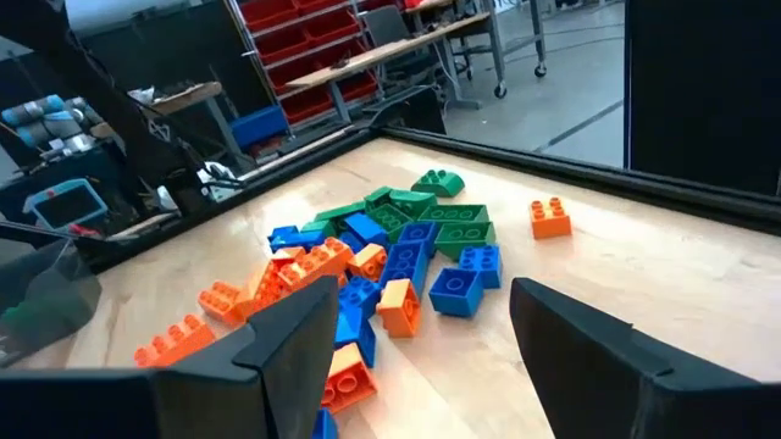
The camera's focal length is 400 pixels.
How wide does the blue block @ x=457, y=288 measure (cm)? 4.0 cm wide.
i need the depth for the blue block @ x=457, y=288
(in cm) The blue block @ x=457, y=288 sits about 30.1 cm away.
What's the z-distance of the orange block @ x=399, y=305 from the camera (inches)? Somewhere near 11.4 in.
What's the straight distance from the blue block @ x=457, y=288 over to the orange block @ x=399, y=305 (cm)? The distance is about 4.6 cm.
